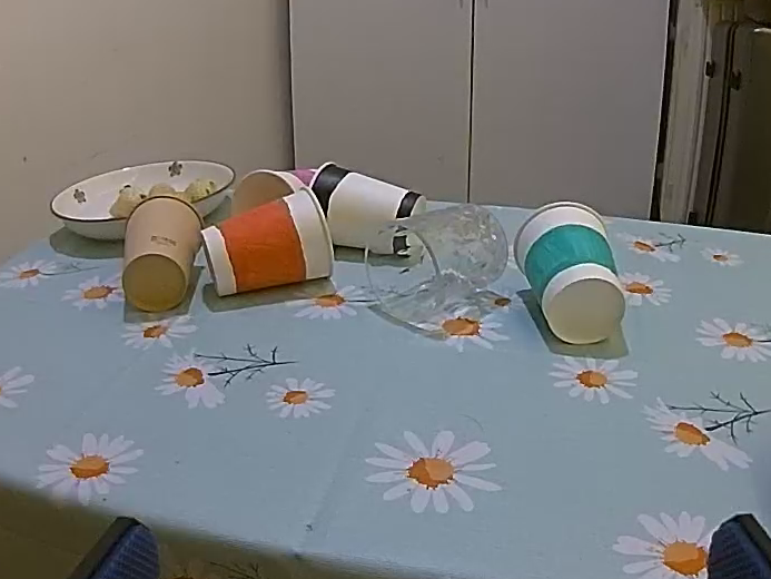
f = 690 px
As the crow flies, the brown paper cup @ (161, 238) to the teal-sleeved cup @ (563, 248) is 300 mm.
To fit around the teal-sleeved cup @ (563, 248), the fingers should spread 59 mm.
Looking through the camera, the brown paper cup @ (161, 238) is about 494 mm away.
